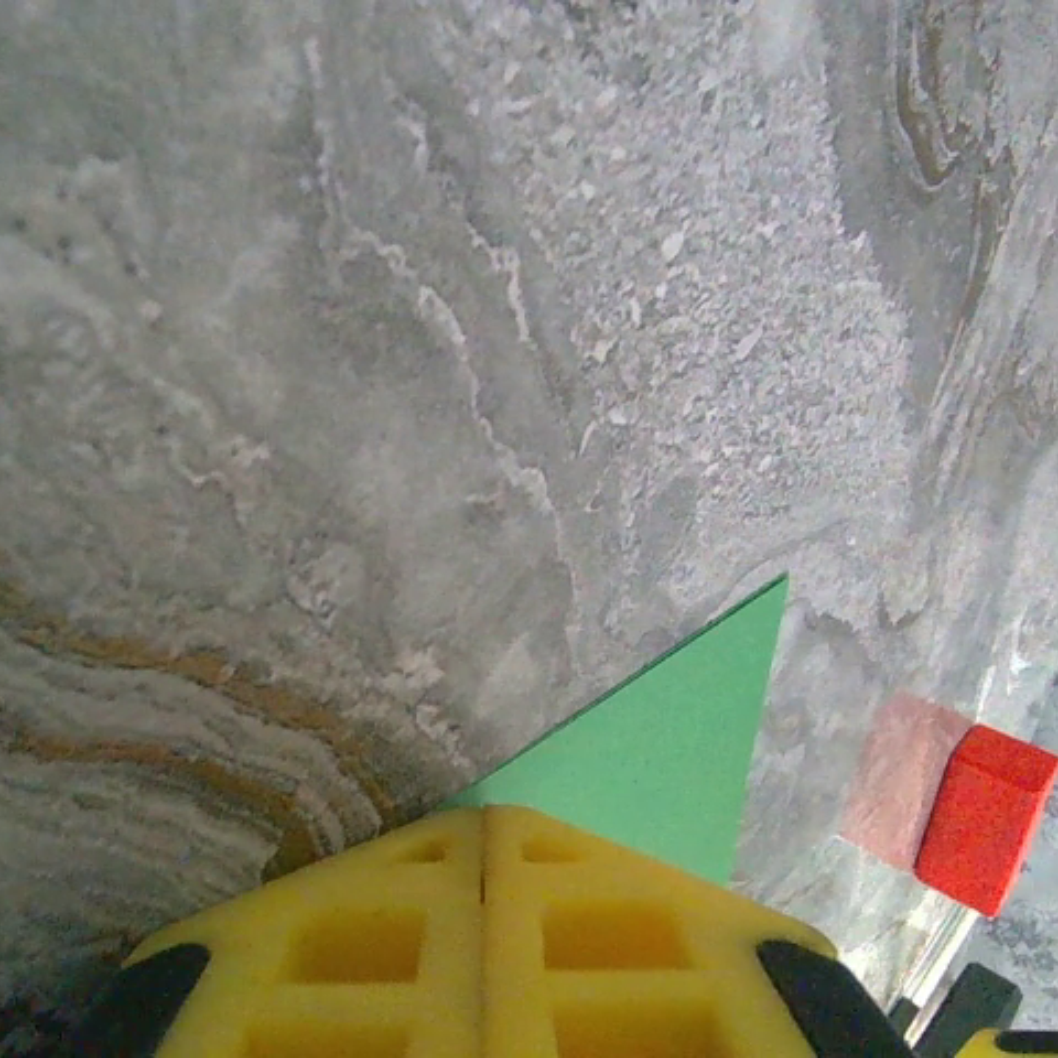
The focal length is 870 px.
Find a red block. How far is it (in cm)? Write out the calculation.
Location: (995, 787)
Opposite edges: (952, 896), (1015, 739)
Apparent size = √((1015 - 952)² + (896 - 739)²) = 169 px
True size ≈ 6.5 cm
Depth = focal length · true size / apparent size = 870 · 6.5 / 169 = 33.5 cm
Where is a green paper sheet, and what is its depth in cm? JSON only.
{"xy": [642, 770], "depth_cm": 12.0}
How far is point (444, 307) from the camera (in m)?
0.066
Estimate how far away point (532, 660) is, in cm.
9.1
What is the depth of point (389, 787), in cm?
8.0
